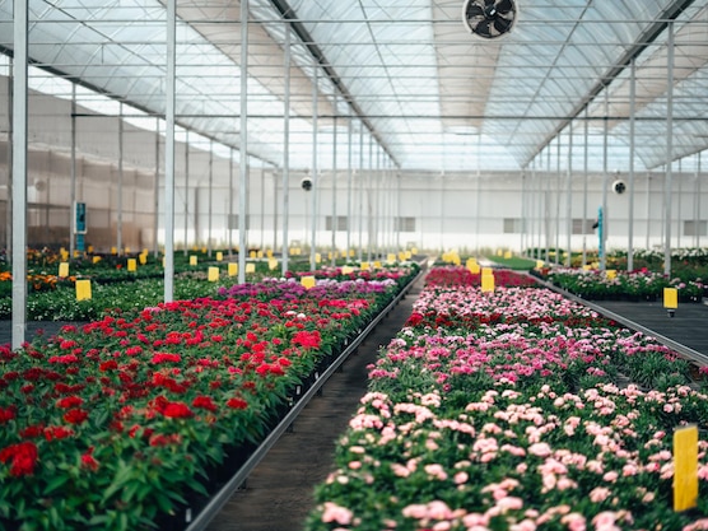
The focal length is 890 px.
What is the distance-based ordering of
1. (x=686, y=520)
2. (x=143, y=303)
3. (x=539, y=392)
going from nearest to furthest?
(x=686, y=520)
(x=539, y=392)
(x=143, y=303)

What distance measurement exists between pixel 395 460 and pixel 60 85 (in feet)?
87.6

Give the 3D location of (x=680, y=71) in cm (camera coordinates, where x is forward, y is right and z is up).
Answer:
(3104, 1144, 678)

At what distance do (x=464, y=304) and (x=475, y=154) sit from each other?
41.6 meters

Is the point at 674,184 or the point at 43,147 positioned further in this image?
the point at 674,184

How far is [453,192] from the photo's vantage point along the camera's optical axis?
62526 millimetres

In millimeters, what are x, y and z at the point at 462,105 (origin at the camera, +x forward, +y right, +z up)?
(41763, 5120, 7544)

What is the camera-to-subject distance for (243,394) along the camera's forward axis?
552 cm

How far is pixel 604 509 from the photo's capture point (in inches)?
166

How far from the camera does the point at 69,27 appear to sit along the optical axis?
24.3m

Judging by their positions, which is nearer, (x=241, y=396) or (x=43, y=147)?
(x=241, y=396)

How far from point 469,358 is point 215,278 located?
11381mm

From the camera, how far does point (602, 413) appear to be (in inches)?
242

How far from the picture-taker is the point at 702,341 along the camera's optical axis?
11432 mm

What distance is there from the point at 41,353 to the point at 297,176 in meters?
54.6

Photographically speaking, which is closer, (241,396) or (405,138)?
(241,396)

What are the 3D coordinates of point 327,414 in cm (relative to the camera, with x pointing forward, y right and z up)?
(858, -25, -144)

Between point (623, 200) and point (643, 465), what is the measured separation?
190 feet

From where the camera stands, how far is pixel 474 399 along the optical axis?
640 centimetres

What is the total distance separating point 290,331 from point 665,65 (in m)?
23.4

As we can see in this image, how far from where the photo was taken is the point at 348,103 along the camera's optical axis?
3507cm

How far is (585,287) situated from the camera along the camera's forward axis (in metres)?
19.8

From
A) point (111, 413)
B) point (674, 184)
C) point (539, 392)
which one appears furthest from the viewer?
point (674, 184)
